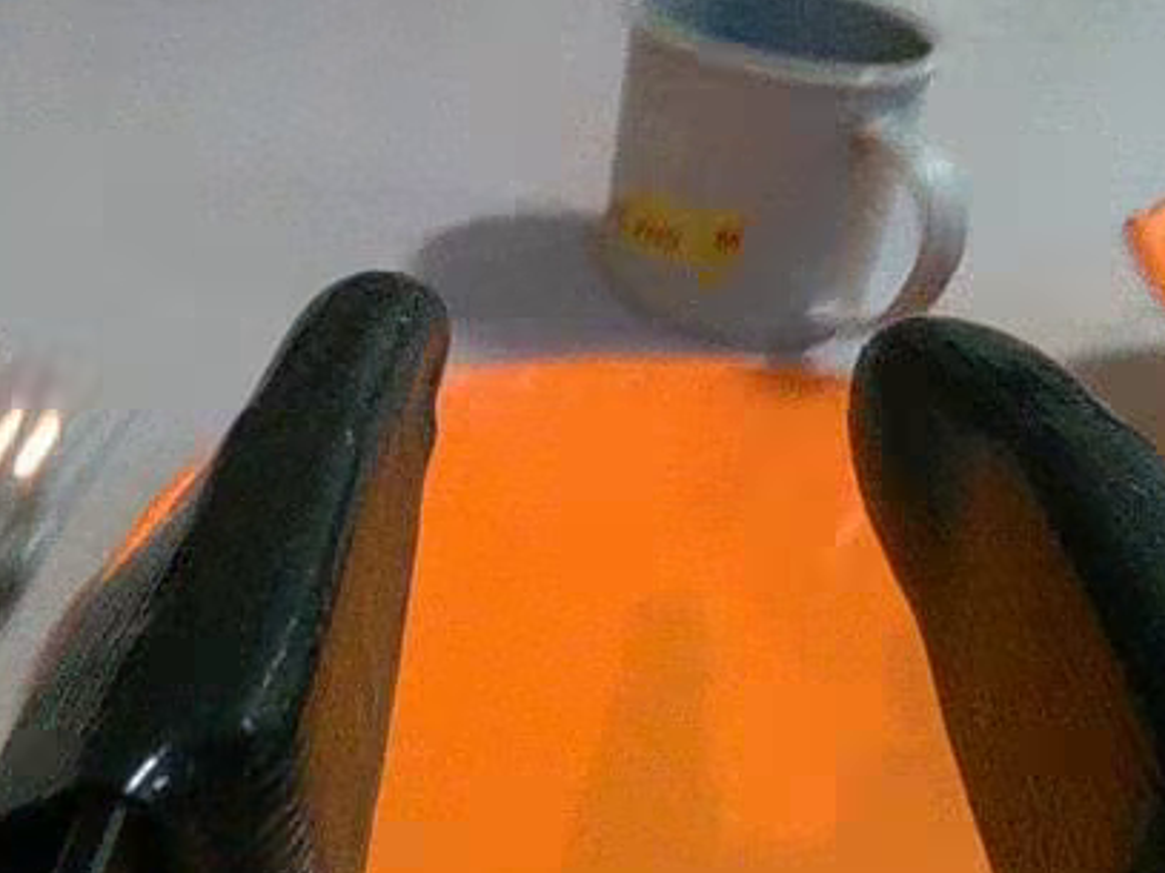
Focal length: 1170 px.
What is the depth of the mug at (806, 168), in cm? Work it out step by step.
Physical span ≈ 8.9 cm
Endpoints: (619, 142), (962, 191)
Span in pixels = √((962 − 619)² + (191 − 142)²) = 346 px
Distance = focal length × physical span ÷ span in pixels = 1170 × 8.9 ÷ 346 = 30.1 cm
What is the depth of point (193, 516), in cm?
6.9
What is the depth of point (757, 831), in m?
0.180
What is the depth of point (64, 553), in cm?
21.6
